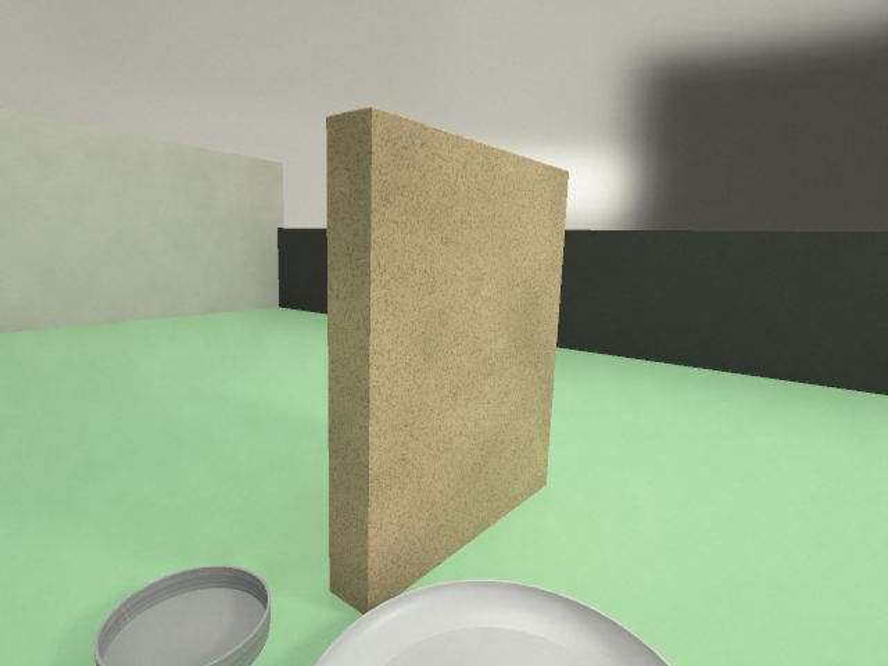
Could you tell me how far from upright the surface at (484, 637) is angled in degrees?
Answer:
90
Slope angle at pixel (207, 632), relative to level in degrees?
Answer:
0
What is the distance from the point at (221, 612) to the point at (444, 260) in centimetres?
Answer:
19
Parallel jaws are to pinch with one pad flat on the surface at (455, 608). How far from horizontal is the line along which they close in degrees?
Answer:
60
